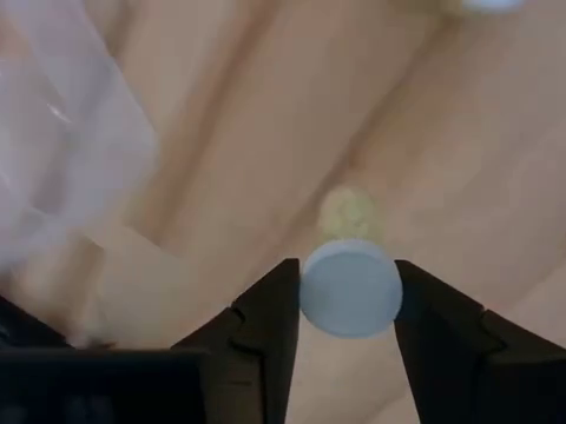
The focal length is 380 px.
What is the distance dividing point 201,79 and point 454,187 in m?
0.160

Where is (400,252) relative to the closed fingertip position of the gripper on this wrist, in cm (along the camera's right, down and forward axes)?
(5.5, 0.6, 12.8)

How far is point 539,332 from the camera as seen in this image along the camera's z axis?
23.3 cm

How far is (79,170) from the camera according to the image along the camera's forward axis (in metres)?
0.268

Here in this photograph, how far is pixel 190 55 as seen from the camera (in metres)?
0.223

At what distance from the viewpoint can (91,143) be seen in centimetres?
25.8

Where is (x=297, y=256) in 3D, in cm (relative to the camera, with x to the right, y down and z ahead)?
(1.0, 2.9, 25.4)

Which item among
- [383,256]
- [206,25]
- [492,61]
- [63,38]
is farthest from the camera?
[63,38]

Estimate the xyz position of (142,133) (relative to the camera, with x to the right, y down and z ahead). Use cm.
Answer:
(-8.8, -4.9, 24.7)

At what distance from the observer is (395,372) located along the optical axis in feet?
0.884

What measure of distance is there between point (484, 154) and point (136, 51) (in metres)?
0.208

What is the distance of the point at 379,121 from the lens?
21.0cm

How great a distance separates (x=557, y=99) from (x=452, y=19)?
2.70 inches

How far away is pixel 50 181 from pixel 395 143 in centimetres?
23.4

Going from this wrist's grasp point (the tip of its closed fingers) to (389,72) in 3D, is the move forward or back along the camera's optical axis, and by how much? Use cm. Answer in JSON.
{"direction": "forward", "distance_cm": 9.2}

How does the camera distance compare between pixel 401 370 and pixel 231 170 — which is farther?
pixel 401 370

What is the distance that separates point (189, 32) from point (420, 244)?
0.183 meters

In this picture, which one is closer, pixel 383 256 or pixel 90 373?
pixel 90 373

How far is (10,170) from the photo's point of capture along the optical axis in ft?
0.924

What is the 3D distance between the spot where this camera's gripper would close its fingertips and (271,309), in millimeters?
39

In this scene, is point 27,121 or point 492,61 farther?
point 27,121

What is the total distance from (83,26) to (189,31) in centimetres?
6.5

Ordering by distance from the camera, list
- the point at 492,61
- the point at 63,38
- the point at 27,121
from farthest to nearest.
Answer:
1. the point at 27,121
2. the point at 63,38
3. the point at 492,61

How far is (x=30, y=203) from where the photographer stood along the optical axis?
0.945ft

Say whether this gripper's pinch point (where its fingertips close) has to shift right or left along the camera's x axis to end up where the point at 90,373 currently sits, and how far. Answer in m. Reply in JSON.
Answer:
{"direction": "left", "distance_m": 0.037}

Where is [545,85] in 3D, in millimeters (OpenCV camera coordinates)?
(134, -65, 184)

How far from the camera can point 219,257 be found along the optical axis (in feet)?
0.881
